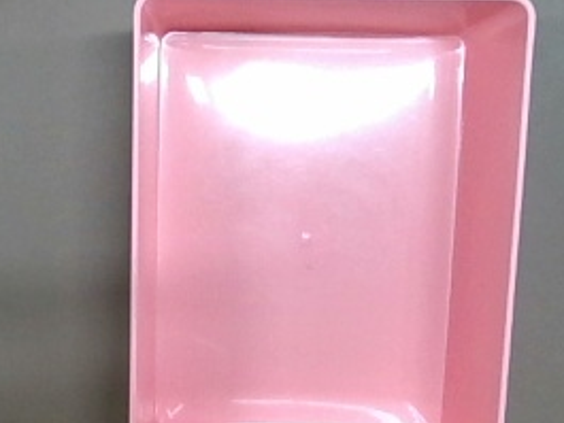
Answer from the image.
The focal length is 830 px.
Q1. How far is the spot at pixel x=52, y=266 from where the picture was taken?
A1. Approx. 60.5 cm

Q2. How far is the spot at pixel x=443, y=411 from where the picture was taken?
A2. Approx. 63.5 cm

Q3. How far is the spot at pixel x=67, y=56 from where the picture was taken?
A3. Approx. 59.5 cm

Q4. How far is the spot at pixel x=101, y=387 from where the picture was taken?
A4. Approx. 61.6 cm

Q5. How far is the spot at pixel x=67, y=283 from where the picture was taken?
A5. Approx. 60.7 cm

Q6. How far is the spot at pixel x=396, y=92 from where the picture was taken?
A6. Approx. 61.9 cm

